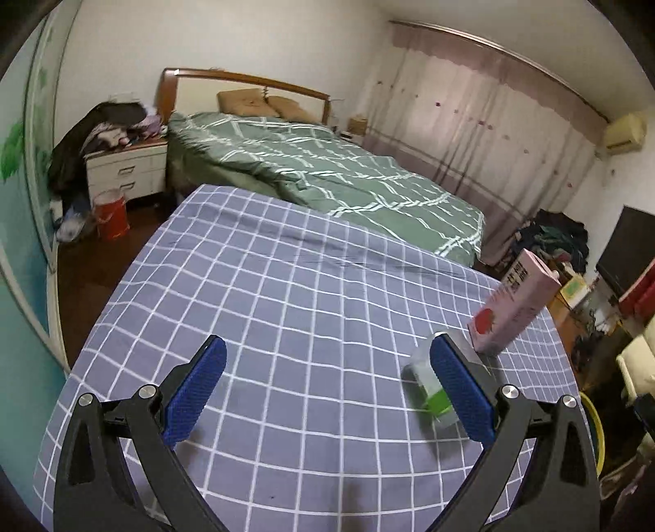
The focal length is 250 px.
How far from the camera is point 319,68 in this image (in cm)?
207.3

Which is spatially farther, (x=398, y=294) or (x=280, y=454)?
(x=398, y=294)

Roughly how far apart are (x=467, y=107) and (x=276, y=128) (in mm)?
2167

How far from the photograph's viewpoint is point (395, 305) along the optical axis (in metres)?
0.258

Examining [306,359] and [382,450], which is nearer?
[382,450]

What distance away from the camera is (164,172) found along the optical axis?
1.344 metres

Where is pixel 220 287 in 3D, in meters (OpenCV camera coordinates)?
(-0.090, 0.015, 0.205)

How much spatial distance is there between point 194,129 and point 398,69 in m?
2.650

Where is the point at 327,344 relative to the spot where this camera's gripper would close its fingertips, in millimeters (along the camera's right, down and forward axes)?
(3, 25, 64)

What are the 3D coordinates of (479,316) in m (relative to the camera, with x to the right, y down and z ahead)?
(0.190, 0.057, 0.264)

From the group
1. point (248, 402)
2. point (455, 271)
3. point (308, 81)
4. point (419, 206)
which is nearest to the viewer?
point (248, 402)

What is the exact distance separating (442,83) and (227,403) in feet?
10.977

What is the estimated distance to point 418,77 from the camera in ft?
7.348

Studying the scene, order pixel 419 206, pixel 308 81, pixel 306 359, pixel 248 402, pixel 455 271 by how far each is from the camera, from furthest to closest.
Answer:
1. pixel 308 81
2. pixel 419 206
3. pixel 455 271
4. pixel 306 359
5. pixel 248 402

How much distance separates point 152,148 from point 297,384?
1693 mm

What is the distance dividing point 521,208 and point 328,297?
2912mm

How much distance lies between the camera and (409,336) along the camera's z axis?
22.8 cm

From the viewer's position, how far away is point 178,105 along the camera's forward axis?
52.69 inches

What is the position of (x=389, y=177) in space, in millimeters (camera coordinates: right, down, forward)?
(432, -610, 1554)

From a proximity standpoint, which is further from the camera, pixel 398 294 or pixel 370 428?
pixel 398 294

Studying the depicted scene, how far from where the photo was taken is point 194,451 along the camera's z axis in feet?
0.330

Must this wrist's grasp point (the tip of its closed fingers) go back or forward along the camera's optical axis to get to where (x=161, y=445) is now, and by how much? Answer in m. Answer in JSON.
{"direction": "back", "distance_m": 0.089}

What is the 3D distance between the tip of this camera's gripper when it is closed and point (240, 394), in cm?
7.1

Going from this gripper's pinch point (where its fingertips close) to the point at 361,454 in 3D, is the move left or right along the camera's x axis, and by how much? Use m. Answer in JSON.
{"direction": "right", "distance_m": 0.024}

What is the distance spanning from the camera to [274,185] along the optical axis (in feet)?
3.031

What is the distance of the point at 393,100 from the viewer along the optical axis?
255.0 cm

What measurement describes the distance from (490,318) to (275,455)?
0.262 meters
